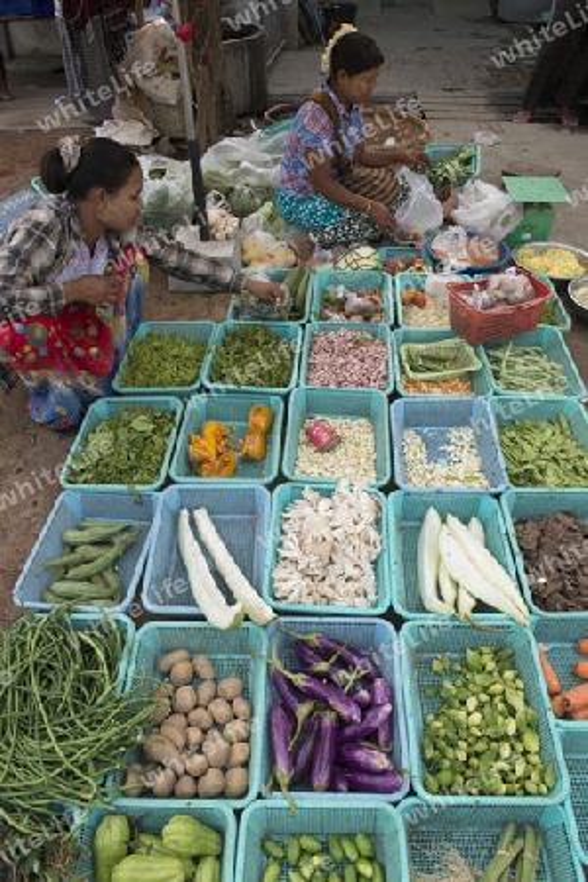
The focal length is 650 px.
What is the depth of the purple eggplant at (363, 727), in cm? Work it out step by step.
Edges: (340, 742), (391, 704)
Physical span ≈ 23.7 cm
Span in the image = √((391 - 340)² + (742 - 704)²) = 64 px
Depth = focal length · physical span / span in the image = 650 · 23.7 / 64 = 240.7 cm
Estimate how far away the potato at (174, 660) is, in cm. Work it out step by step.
Edges: (158, 670), (189, 652)
Physical span ≈ 14.6 cm
Span in the image = √((189 - 158)² + (670 - 652)²) = 36 px
Depth = focal length · physical span / span in the image = 650 · 14.6 / 36 = 263.6 cm
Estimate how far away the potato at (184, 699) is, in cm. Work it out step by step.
Edges: (185, 685), (185, 714)
Physical span ≈ 11.1 cm
Span in the image = 714 - 685 = 29 px
Depth = focal length · physical span / span in the image = 650 · 11.1 / 29 = 248.8 cm
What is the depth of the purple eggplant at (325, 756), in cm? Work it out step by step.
Edges: (329, 710), (319, 792)
Physical span ≈ 29.9 cm
Span in the image = √((329 - 319)² + (792 - 710)²) = 83 px
Depth = focal length · physical span / span in the image = 650 · 29.9 / 83 = 234.2 cm
